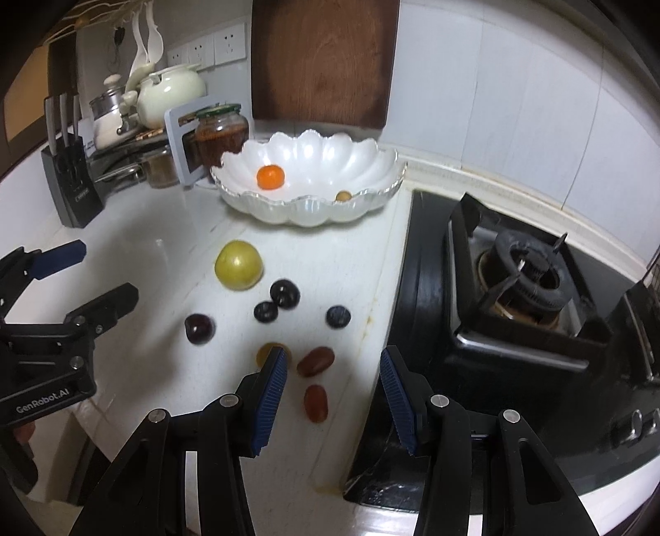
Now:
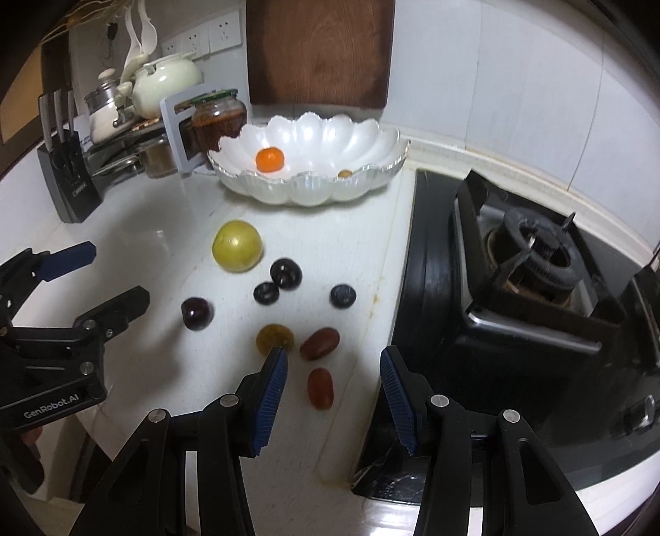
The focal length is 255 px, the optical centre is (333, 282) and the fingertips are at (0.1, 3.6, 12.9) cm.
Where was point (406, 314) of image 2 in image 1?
[398, 333]
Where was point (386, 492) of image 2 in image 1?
[375, 499]
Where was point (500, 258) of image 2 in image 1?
[490, 281]
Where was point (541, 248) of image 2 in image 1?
[531, 271]
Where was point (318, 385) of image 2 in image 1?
[314, 400]
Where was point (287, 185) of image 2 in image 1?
[287, 207]
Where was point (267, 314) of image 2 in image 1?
[266, 332]
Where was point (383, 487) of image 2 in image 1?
[372, 494]
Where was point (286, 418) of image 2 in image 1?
[283, 429]
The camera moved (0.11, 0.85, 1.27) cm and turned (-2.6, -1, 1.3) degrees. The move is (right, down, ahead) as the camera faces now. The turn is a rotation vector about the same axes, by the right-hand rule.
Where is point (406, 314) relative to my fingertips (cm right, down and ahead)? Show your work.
In image 1: (398, 333)
Lens distortion: small
With the camera's turn undone = (398, 333) rotated by (2.6, 1, -1.3) degrees = (403, 320)
Disparity in y = 320 - 314 = 6 px, too small to triangulate
Depth: about 20.4 cm
Right of the camera: about 6.0 cm
Down from the camera: about 2.6 cm
Offset = (right, down, depth) - fingertips = (6.0, 2.6, 20.4) - (0.1, 3.6, 12.9) = (5.9, -1.0, 7.5) cm
Would closing now pinch that exact spot? no
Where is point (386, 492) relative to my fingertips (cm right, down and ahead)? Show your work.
In image 1: (375, 499)
Lens distortion: too large to triangulate
Depth: about 11.3 cm
Right of the camera: about 3.2 cm
Down from the camera: about 12.8 cm
Offset = (right, down, depth) - fingertips = (3.2, 12.8, 11.3) - (0.1, 3.6, 12.9) = (3.1, 9.2, -1.6) cm
Would closing now pinch that exact spot? no
